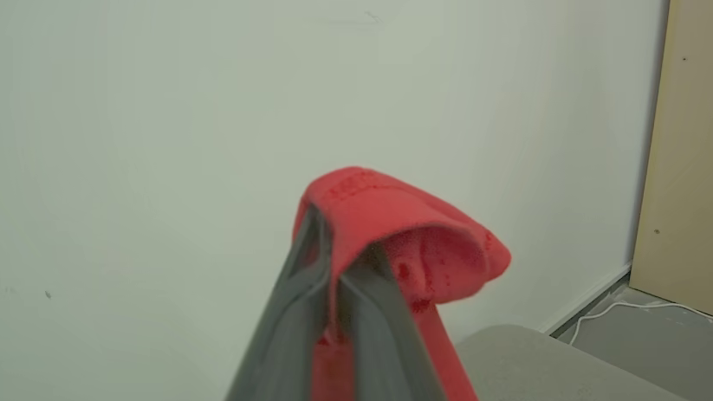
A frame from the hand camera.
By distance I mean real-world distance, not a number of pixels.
From the point at (554, 132) to the point at (54, 22) it is 86 centimeters.
The point at (515, 24) and the point at (622, 22) are 40 centimeters apart.
The segment joining the point at (0, 261) and the point at (664, 376) has a length of 133 centimeters.
In camera coordinates, the point at (664, 376) has a depth of 108 centimeters.
Comparing the point at (554, 132) and the point at (674, 83), the smaller distance from the camera belongs to the point at (554, 132).
Checking the point at (0, 261) against the point at (515, 24), the farther from the camera turns out to be the point at (515, 24).
Measured from the camera, the point at (622, 22) is 96 centimeters away.
The point at (54, 22) sits 36 centimeters from the camera.
